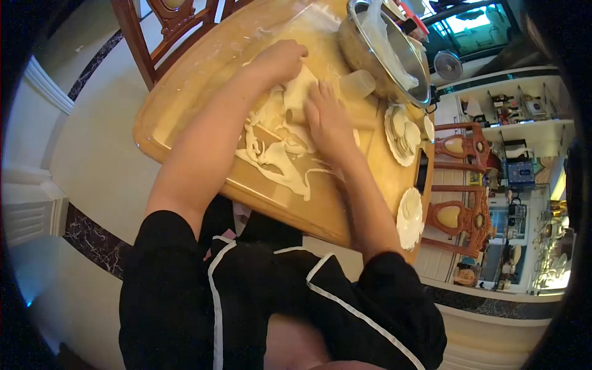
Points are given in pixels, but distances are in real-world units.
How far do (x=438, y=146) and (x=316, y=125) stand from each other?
1.558m

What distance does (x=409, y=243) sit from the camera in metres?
0.498

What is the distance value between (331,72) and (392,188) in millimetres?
340

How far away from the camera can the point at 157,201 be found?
182 mm

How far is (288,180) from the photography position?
0.315 meters

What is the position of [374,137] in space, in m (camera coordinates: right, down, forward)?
(0.204, -0.120, 0.431)

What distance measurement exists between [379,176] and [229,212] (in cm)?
46.5

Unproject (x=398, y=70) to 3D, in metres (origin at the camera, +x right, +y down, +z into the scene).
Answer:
(0.238, -0.258, 0.319)

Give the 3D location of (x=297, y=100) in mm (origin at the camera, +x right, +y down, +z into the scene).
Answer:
(9, -156, 325)

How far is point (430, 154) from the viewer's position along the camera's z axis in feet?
1.988

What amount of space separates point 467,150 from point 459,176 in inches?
9.25

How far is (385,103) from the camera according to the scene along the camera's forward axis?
0.461 m

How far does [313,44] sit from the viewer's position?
0.355 meters

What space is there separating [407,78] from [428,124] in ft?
0.957

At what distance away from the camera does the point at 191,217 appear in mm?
204

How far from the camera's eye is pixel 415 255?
22.89 inches

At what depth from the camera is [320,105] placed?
0.308m
